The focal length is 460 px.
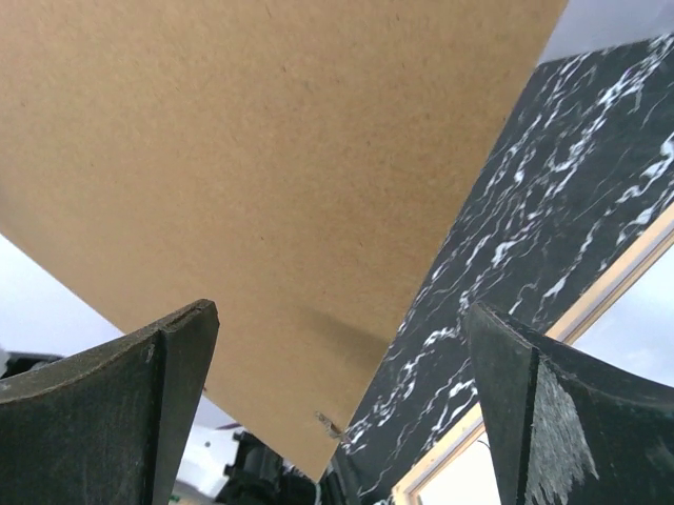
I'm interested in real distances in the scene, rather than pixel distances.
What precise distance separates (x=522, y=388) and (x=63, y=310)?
87.9cm

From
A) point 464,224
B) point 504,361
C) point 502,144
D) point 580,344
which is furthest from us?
point 502,144

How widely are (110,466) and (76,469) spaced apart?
11 mm

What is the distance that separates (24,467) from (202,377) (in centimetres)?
7.3

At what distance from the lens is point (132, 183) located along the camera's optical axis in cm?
18.8

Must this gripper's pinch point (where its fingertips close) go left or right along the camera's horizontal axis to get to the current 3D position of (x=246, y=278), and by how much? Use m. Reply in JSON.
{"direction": "left", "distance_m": 0.035}

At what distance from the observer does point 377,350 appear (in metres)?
0.157

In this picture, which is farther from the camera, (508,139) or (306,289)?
(508,139)

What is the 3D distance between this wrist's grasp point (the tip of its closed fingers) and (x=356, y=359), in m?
0.028

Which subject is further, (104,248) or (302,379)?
(104,248)

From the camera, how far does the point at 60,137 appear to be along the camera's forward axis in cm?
20.3

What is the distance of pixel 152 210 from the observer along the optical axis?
192 mm

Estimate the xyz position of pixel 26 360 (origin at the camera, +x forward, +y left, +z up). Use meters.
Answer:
(0.537, 0.354, -0.124)

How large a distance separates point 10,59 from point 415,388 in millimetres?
525

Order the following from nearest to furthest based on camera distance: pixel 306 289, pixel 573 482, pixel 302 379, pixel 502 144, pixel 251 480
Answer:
pixel 573 482 → pixel 306 289 → pixel 302 379 → pixel 251 480 → pixel 502 144

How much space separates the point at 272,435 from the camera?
271 millimetres

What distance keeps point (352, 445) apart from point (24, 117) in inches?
21.98

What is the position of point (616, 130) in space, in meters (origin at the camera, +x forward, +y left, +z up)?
(0.535, -0.341, 0.148)

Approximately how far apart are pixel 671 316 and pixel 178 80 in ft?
1.296

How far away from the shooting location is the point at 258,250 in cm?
16.2

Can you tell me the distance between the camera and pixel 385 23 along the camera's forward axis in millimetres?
89

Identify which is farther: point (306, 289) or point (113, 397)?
point (306, 289)

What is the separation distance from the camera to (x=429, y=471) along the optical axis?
0.462 metres

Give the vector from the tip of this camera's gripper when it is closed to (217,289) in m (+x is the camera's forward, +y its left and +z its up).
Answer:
(0.048, 0.052, 0.003)

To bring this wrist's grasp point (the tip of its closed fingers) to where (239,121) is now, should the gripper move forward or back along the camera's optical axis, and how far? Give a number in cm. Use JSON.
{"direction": "back", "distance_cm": 1.8}

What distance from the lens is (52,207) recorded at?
10.08 inches

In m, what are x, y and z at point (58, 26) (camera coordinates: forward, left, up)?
(0.161, 0.095, 0.077)
